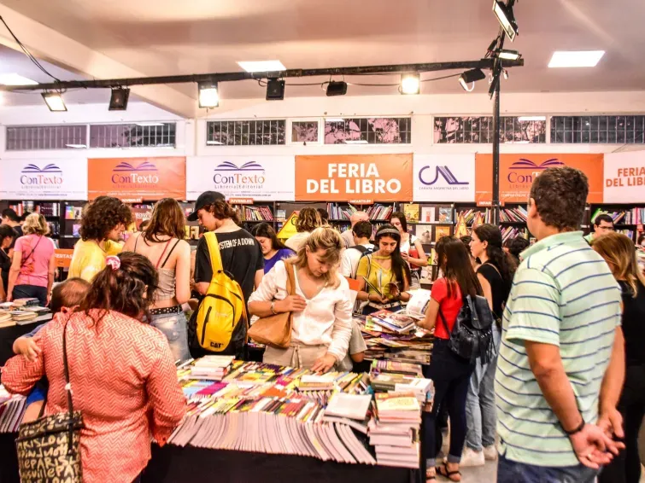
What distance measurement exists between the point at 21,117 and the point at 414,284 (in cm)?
1014

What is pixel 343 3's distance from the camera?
18.2 ft

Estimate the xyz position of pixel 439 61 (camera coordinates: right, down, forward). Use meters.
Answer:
(1.83, -2.82, 7.62)

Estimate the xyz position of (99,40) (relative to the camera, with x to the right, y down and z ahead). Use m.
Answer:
(-3.15, -2.85, 6.89)

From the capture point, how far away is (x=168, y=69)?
8251 millimetres

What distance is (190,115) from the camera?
1004cm

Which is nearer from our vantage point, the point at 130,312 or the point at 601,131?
the point at 130,312

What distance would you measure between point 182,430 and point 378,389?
2.86ft

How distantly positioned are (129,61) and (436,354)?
23.0 feet

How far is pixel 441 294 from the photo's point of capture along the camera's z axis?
320 centimetres

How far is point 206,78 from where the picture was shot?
288 inches

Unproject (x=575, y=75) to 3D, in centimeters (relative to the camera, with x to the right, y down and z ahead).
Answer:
(417, -274, 805)

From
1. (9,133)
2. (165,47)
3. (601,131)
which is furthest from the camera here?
(9,133)

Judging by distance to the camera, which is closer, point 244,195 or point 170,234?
point 170,234

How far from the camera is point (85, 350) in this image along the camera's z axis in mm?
1659

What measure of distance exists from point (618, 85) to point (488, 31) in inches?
152

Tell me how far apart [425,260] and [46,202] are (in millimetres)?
8263

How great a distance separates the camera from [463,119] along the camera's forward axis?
369 inches

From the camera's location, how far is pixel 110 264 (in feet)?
5.73

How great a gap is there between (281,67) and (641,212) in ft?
21.2

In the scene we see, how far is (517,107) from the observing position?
921cm

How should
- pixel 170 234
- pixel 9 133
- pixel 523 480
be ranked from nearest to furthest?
pixel 523 480
pixel 170 234
pixel 9 133

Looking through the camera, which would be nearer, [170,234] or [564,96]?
[170,234]
